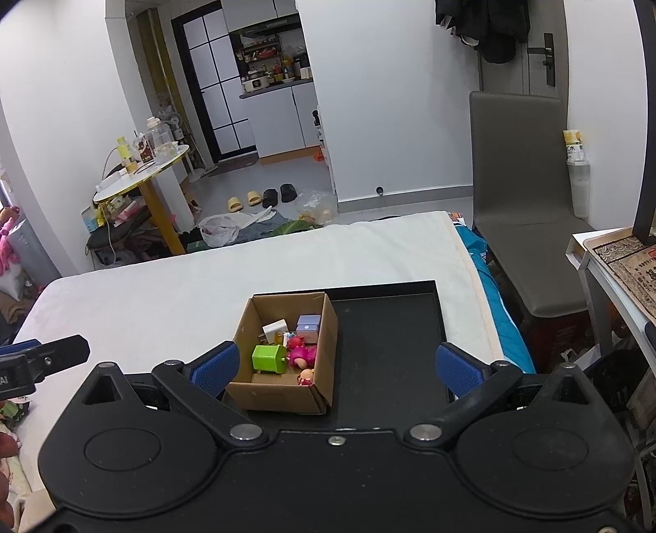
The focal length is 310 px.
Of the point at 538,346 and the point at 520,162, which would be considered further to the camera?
the point at 520,162

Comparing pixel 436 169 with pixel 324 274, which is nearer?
pixel 324 274

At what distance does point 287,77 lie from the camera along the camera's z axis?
229.1cm

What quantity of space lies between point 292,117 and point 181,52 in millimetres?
1509

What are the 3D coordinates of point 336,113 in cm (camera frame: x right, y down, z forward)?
(0.3, -79.6, 138.7)

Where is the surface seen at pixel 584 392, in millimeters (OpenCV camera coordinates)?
(71, 34, 61)

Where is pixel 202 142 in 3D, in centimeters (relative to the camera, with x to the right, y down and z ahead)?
(-140.3, -136.6, 279.4)

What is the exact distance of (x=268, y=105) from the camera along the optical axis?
228.3 centimetres

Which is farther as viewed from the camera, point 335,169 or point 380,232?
point 335,169

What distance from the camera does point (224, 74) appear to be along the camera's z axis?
2.414m

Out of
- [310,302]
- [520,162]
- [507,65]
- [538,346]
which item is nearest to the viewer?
[310,302]

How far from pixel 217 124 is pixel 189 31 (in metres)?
1.132

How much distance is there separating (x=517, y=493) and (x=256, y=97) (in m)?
2.764

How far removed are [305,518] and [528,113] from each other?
964 millimetres

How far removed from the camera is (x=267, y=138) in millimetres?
2491

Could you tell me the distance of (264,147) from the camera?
254.5 cm

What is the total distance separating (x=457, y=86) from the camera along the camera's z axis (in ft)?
4.073

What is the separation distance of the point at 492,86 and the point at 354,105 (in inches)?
27.44

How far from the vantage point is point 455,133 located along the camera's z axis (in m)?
1.415

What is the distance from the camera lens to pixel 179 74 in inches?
92.27

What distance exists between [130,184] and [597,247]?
52.66 inches

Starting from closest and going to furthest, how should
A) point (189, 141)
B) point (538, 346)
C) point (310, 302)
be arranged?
point (310, 302)
point (538, 346)
point (189, 141)

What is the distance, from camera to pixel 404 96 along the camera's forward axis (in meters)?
1.304
